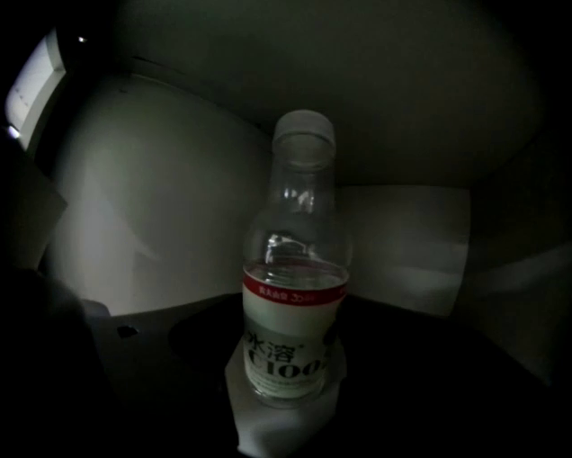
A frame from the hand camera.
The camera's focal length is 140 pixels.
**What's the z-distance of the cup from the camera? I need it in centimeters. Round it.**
Not visible

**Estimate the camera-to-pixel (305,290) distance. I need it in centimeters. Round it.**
6 centimetres

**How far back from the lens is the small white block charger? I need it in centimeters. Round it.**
No small white block charger in this image

